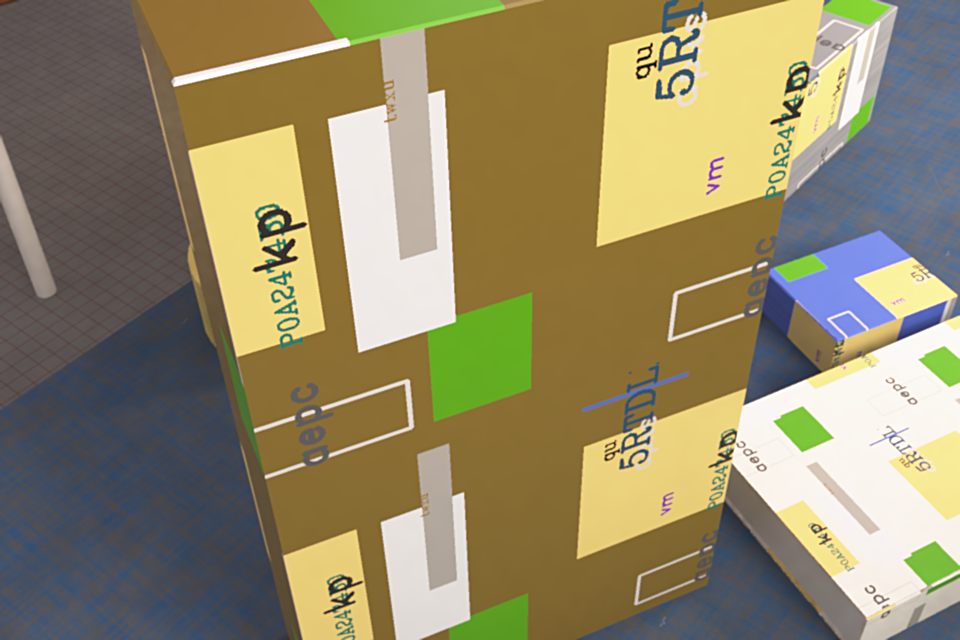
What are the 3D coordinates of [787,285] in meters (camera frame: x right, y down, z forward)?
(0.175, -0.020, 0.647)

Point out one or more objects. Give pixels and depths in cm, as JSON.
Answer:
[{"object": "box", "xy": [854, 300], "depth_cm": 63.7}]

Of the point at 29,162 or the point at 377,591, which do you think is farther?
the point at 29,162

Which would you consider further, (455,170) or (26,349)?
(26,349)

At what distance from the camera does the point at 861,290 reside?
0.64 metres

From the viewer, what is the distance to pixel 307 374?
0.34 meters

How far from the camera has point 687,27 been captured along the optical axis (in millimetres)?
318

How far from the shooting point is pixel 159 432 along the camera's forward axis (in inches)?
24.16

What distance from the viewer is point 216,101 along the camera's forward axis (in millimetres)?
272

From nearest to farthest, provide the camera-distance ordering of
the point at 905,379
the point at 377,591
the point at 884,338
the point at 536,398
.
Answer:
1. the point at 536,398
2. the point at 377,591
3. the point at 905,379
4. the point at 884,338

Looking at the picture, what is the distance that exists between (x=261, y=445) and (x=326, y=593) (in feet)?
0.29

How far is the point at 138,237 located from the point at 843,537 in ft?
4.57

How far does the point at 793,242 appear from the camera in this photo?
0.72m

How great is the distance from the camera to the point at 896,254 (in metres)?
0.67

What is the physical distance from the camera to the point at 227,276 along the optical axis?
1.004 ft

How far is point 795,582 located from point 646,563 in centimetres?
8.5

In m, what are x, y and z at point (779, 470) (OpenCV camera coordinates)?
(0.145, 0.073, 0.547)

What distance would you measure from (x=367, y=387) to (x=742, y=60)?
150 millimetres
